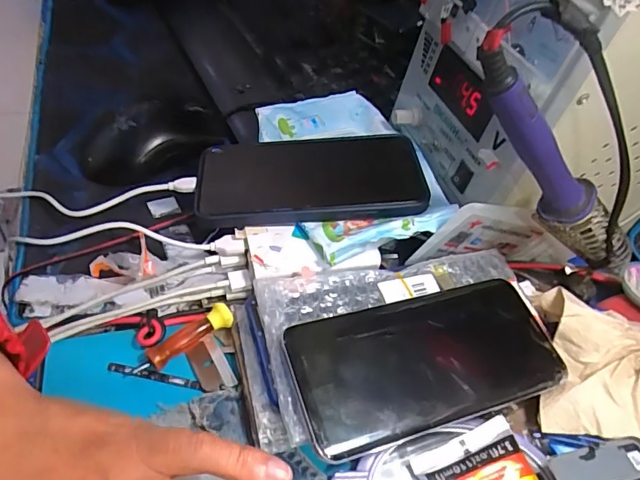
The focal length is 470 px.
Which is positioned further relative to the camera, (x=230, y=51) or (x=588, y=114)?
(x=230, y=51)

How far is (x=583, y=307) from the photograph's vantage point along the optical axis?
283 millimetres

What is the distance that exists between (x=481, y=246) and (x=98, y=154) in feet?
1.008

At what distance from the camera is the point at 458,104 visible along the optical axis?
1.095 ft

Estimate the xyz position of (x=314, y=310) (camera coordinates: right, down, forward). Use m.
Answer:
(-0.003, 0.041, 0.279)

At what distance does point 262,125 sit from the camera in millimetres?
392

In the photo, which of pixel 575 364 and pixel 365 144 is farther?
pixel 365 144

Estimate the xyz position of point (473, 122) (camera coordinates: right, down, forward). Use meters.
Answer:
(0.102, -0.079, 0.320)

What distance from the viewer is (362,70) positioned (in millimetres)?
499

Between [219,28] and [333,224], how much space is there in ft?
1.185

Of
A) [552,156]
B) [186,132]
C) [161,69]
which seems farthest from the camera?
[161,69]

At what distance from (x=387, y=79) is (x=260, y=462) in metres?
0.421

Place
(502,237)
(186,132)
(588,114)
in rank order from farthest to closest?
1. (186,132)
2. (502,237)
3. (588,114)

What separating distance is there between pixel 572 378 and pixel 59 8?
2.339 ft

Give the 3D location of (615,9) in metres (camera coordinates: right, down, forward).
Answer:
(0.139, -0.109, 0.229)

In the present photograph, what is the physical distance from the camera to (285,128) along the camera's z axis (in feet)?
1.309

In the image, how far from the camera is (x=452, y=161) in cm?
34.4

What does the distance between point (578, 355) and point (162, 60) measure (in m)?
0.483

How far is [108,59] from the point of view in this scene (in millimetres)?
532

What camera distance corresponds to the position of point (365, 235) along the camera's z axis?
0.307 metres

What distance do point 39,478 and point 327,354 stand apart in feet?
0.456

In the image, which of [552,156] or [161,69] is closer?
[552,156]

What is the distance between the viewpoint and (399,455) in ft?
0.854
